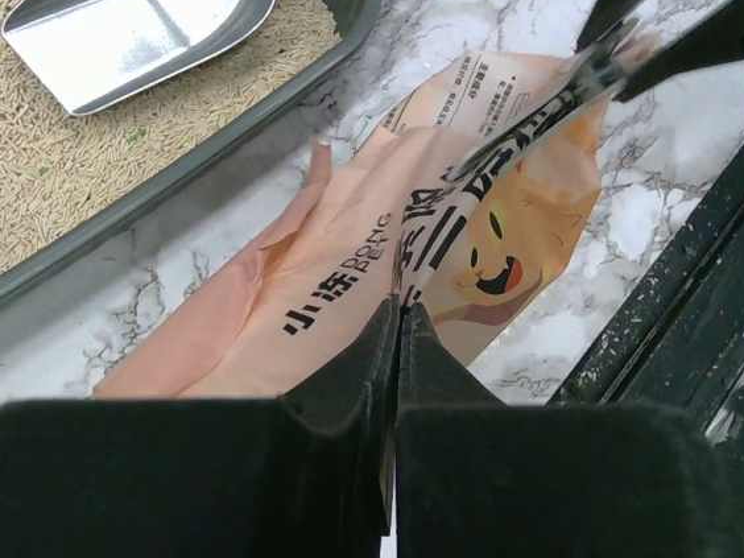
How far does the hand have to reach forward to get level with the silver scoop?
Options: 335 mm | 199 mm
199 mm

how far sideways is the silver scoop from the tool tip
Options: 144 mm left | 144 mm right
144 mm left

